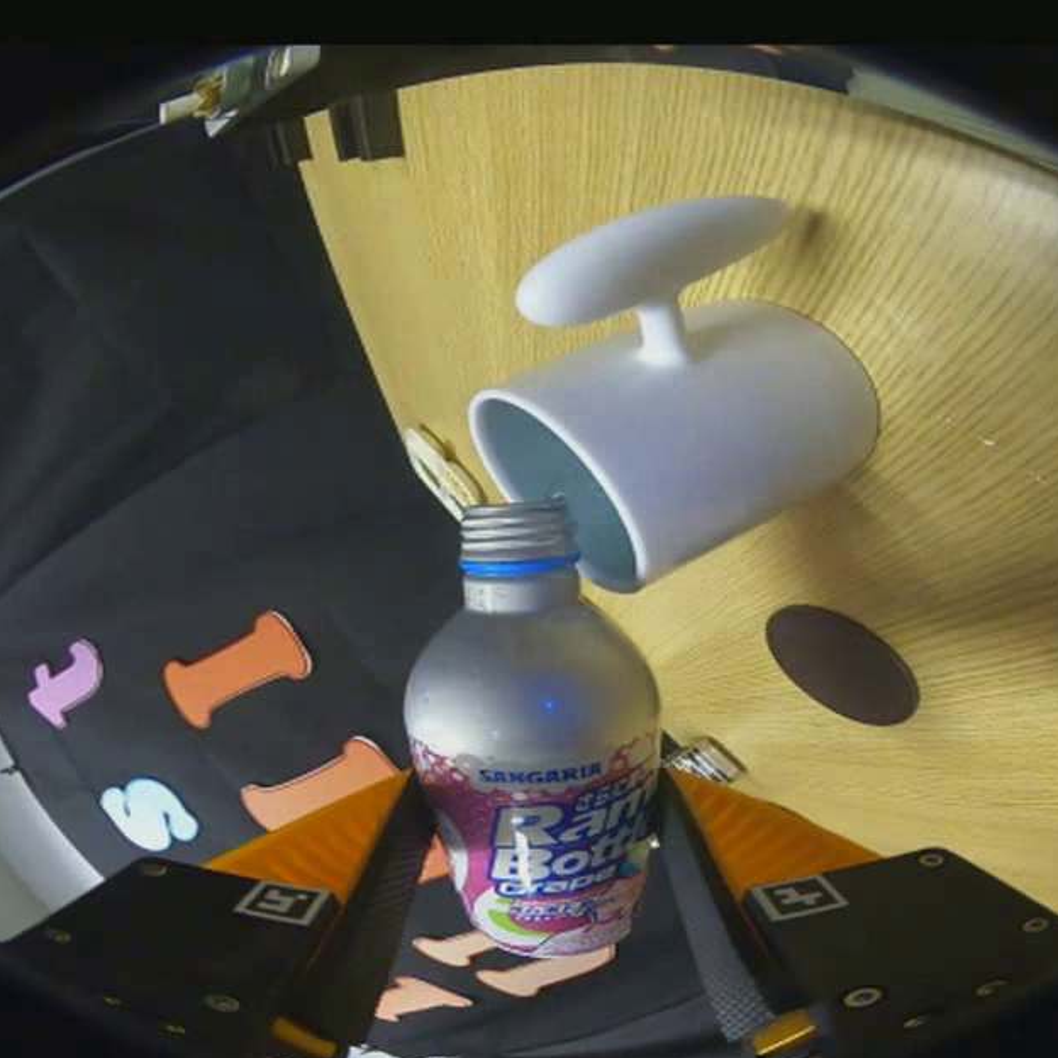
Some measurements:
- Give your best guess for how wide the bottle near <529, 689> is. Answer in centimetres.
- 5.4 centimetres.
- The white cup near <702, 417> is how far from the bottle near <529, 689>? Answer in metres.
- 0.072 metres.
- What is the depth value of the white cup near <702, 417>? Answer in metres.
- 0.105 metres.
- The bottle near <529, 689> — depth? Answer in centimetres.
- 10.6 centimetres.
